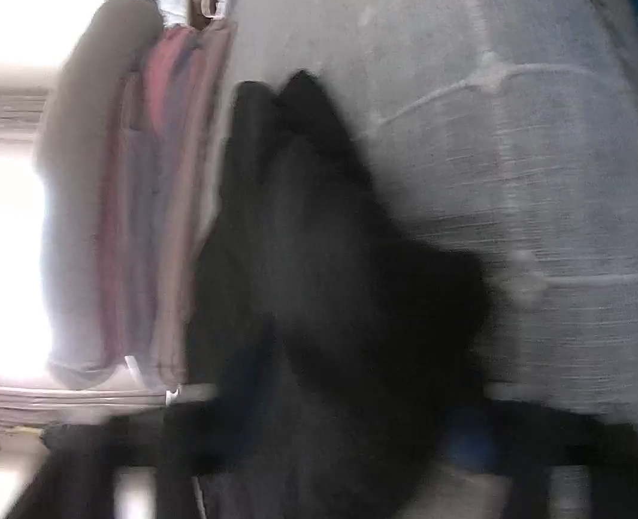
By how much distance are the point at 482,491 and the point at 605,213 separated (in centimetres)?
10.2

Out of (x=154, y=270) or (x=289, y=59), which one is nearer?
(x=289, y=59)

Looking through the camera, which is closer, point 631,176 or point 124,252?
point 631,176

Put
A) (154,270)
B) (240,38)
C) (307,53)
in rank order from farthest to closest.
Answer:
(154,270), (240,38), (307,53)

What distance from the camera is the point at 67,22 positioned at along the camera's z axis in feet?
5.33

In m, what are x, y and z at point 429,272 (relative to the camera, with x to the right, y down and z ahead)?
(0.036, 0.004, 0.116)

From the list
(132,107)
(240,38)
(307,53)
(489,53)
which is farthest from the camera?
(132,107)

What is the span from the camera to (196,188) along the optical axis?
2.357 feet

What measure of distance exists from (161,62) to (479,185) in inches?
28.20

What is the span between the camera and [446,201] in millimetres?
125

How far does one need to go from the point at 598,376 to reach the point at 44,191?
86.1 cm

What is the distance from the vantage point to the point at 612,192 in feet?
0.28

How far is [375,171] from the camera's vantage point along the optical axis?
0.17 meters

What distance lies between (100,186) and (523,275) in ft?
2.65

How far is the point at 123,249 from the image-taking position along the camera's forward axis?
29.26 inches

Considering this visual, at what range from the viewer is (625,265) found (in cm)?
8.1

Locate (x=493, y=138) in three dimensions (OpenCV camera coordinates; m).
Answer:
(0.057, -0.039, 0.106)

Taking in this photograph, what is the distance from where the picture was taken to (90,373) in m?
0.79

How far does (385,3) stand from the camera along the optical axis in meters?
0.16

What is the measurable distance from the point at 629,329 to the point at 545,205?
47mm

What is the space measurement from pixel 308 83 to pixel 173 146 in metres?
0.55

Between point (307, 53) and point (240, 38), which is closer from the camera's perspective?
point (307, 53)

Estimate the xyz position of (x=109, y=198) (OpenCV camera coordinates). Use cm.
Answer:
(-45.8, -12.1, 70.3)
